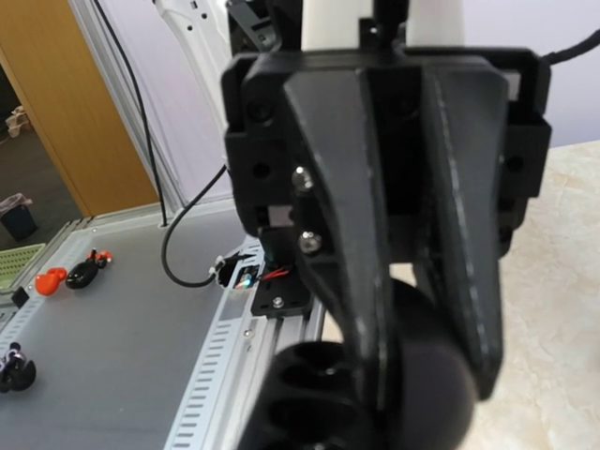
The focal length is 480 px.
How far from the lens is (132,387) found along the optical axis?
48.5 cm

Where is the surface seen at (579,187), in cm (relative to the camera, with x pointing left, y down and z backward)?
(-35.0, -4.6, -53.5)

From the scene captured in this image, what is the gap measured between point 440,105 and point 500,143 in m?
0.02

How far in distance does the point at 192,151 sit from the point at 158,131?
0.214 feet

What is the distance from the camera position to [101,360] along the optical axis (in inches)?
21.16

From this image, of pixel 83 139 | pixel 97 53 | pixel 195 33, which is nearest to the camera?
pixel 195 33

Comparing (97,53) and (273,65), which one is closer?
(273,65)

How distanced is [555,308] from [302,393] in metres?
0.40

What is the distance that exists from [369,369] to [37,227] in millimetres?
3333

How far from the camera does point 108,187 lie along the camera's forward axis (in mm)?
1516

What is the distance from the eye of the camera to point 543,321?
1.304ft

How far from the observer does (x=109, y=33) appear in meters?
0.67

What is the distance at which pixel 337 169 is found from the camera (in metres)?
0.10

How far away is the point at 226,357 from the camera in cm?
48.3

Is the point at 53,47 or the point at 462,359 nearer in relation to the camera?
the point at 462,359

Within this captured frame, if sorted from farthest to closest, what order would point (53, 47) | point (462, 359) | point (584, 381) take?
point (53, 47), point (584, 381), point (462, 359)

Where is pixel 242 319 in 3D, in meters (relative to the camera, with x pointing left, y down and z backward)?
(0.059, 0.105, -0.528)

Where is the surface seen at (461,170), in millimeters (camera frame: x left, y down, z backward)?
(-35, -12, -97)

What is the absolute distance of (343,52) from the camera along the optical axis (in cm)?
13.8

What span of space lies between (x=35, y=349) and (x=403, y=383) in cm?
66.2

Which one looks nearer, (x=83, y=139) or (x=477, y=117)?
(x=477, y=117)

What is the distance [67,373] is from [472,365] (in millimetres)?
572

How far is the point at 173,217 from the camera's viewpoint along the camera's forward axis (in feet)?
2.65
